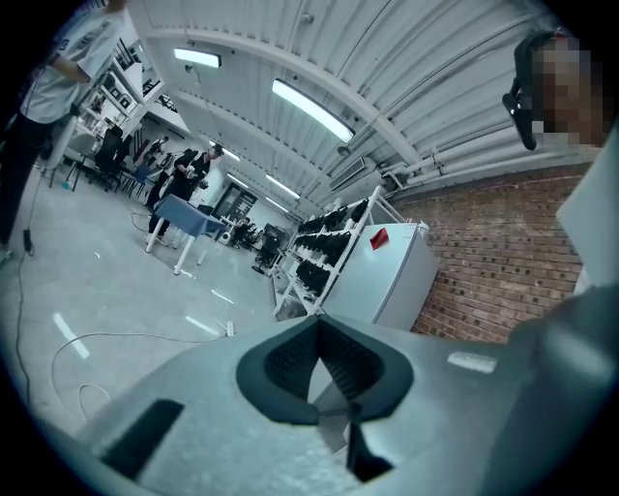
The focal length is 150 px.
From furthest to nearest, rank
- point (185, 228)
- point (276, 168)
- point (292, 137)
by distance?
1. point (276, 168)
2. point (292, 137)
3. point (185, 228)

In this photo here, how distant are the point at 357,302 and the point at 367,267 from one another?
259 millimetres

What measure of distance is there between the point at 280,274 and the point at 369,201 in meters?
2.16

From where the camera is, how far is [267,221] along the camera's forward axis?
185.87 inches

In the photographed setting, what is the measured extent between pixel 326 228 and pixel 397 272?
4.814 ft

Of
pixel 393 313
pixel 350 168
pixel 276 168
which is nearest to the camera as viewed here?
pixel 393 313

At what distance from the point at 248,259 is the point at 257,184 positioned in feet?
8.28

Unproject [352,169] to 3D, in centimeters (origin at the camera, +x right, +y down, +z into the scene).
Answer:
(62.8, -126.3, 223.7)

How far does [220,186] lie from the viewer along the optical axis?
431.6 cm

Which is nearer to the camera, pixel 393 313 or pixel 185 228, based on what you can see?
pixel 393 313

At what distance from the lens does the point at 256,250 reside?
16.823 feet

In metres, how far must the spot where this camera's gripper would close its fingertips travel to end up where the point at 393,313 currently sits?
0.95

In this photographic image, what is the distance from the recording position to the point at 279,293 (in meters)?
2.50

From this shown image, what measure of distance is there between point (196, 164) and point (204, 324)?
2003mm

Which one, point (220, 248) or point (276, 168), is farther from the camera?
point (276, 168)

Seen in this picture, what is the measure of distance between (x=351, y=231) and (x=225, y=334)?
5.019ft

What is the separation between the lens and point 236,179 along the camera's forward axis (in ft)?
14.32

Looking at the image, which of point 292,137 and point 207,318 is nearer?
point 207,318

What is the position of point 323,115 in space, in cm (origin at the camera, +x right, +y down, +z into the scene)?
(10.1, -151.3, 138.2)

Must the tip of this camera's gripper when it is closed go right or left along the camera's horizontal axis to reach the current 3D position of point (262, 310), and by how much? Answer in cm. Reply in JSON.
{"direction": "left", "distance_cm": 76.2}

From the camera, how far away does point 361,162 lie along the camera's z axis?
6.539ft

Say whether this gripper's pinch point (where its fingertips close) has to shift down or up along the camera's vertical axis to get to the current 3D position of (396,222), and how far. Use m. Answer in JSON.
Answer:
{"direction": "up", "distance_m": 0.312}

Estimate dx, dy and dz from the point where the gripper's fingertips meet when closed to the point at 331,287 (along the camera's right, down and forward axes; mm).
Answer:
(138, 324, 1151)

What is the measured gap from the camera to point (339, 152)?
5.988 ft

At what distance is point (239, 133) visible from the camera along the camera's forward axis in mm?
3057

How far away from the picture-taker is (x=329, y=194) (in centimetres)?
383.8

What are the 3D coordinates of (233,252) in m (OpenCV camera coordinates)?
(-2.483, 0.233, 4.122)
